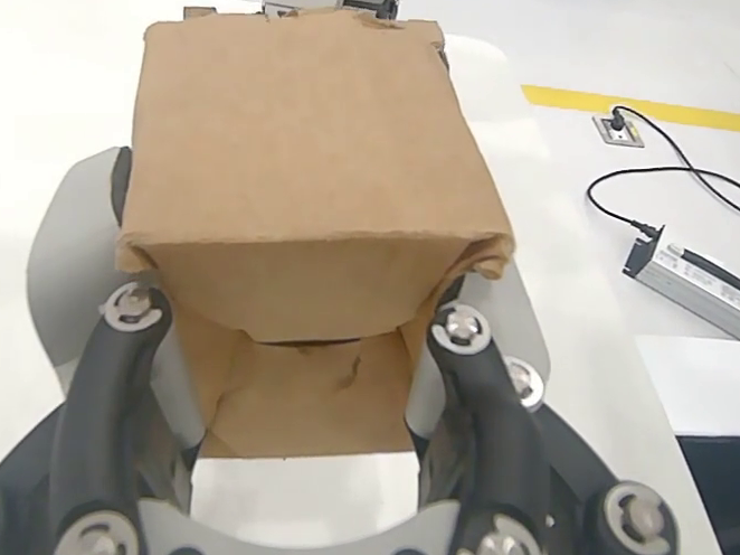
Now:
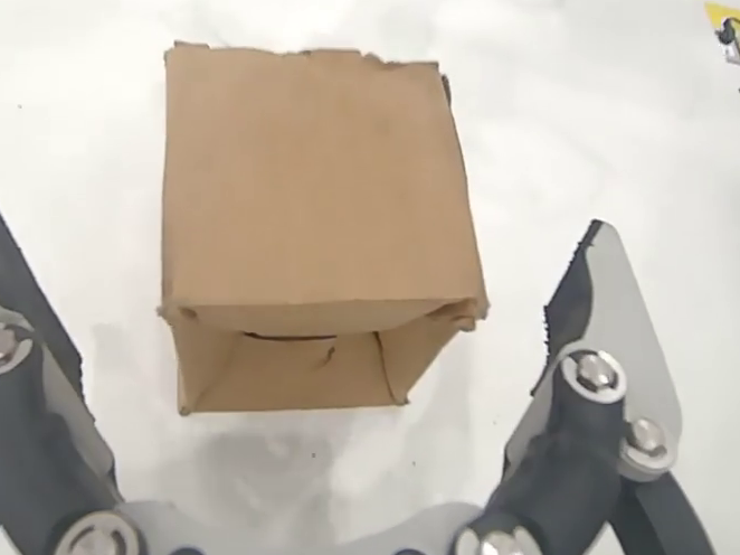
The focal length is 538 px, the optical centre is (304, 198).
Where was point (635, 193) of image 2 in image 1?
hidden
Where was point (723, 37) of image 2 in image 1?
[614, 124]
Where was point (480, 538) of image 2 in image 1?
on the gripper
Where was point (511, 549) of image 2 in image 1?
on the gripper
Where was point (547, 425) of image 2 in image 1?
on the gripper
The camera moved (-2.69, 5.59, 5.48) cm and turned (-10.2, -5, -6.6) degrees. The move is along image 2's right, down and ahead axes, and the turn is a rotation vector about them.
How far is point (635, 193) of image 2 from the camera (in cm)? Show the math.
Same point in image 1: hidden, so can't triangulate
Depth ≈ 26.0 cm
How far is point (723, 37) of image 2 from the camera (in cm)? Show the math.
Same point in image 1: (614, 124)
Lens distortion: too large to triangulate
Depth ≈ 138.0 cm
